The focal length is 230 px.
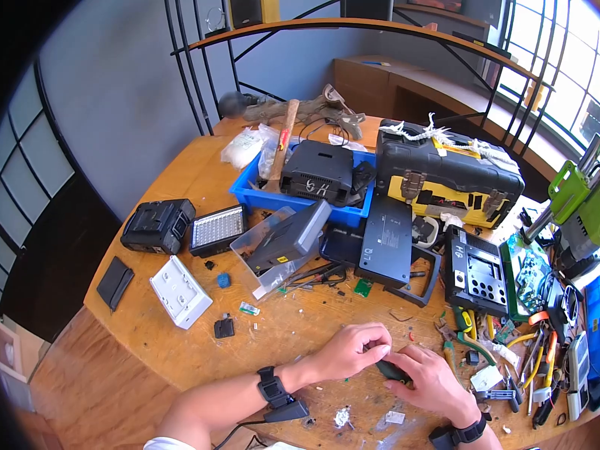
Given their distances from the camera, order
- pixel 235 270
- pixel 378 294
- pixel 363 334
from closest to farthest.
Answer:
pixel 363 334, pixel 378 294, pixel 235 270

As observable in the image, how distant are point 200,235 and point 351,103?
157.2 centimetres

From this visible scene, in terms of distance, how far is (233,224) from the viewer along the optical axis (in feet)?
1.652

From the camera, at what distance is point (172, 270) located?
43.8 cm

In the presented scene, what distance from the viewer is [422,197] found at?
0.447 m

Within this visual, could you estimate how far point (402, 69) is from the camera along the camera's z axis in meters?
1.225

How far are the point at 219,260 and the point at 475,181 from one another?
58.3 centimetres

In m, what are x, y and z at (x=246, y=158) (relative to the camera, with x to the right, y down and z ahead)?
(-0.168, -0.206, 0.681)

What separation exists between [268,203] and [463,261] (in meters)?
0.454

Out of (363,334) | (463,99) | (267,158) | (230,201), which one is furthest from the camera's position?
(463,99)

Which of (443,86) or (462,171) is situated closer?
(462,171)

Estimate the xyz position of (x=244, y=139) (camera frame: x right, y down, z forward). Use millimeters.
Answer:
(-184, -278, 704)

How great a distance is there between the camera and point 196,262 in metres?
0.496

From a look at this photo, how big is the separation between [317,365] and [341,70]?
71.34 inches

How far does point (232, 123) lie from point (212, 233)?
32.79 inches

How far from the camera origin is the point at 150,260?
54.4cm

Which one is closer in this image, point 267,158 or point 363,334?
point 363,334

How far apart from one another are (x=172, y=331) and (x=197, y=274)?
0.141 m

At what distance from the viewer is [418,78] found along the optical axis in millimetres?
1109

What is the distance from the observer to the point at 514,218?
0.468 m

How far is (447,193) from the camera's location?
1.378ft

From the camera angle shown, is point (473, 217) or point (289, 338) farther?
point (473, 217)

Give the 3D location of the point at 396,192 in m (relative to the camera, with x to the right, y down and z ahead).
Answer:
(0.202, -0.072, 0.459)
